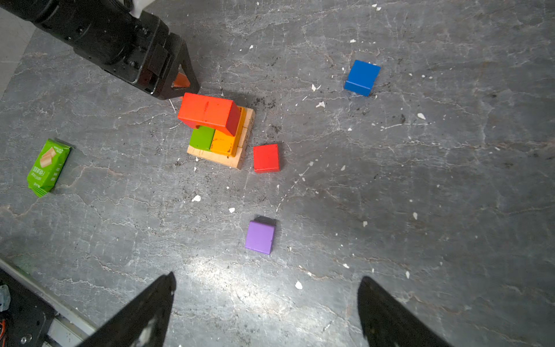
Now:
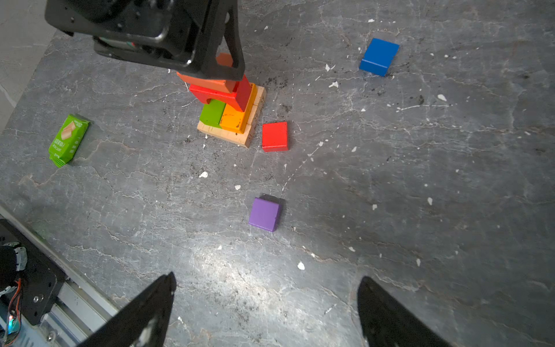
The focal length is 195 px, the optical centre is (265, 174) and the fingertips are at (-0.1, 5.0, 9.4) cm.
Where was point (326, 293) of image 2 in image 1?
[324, 310]
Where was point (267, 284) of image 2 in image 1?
[267, 306]
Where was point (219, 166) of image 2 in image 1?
[211, 189]
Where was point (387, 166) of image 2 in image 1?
[374, 184]
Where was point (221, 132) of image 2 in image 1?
[212, 156]
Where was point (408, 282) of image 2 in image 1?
[399, 294]
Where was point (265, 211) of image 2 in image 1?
[260, 234]
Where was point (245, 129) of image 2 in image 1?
[236, 153]
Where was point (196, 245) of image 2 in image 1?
[193, 271]
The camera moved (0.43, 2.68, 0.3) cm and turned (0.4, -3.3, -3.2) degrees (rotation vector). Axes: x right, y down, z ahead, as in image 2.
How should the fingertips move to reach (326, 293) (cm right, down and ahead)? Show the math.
Same point in image 1: (324, 310)
Lens distortion: small
Corrected for the turn = (324, 310) rotated by (-0.4, 3.3, 3.2) degrees = (329, 318)
Disparity in y = 318 − 293 = 25 px
Pixels from centre = 318 − 174 = 144 px
Depth = (focal length × move down − pixels from centre × move ahead) ÷ disparity = (195 × 2.68 − 144 × 0.3) ÷ 25 = (522.6 − 43.2) ÷ 25 = 479.4 ÷ 25 = 19.2 cm
Right of the camera ≈ 6.0 cm
Down from the camera ≈ 11.0 cm
Offset = (right, down, depth) − fingertips = (6.0, 11.0, 19.2) − (-0.1, 5.0, 9.4) = (6.1, 6.0, 9.8) cm
If I closed now, would that point be between the fingertips? no
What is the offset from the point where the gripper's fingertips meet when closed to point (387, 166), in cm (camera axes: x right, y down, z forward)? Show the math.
Same point in image 1: (374, 184)
Lens distortion: small
Corrected for the turn = (374, 184) rotated by (-0.4, 3.3, 3.2) degrees = (388, 192)
Disparity in y = 192 − 166 = 26 px
Pixels from centre = 192 − 174 = 18 px
Depth = (focal length × move down − pixels from centre × move ahead) ÷ disparity = (195 × 2.68 − 18 × 0.3) ÷ 26 = (522.6 − 5.4) ÷ 26 = 517.2 ÷ 26 = 19.9 cm
Right of the camera = (x − centre x) × depth ÷ focal length = (387 − 265) × 19.9 ÷ 195 = 12.5 cm
Down from the camera = (y − centre y) × depth ÷ focal length = (166 − 174) × 19.9 ÷ 195 = -0.8 cm
Offset = (right, down, depth) − fingertips = (12.5, -0.8, 19.9) − (-0.1, 5.0, 9.4) = (12.6, -5.8, 10.5) cm
If I closed now, would that point be between the fingertips? no
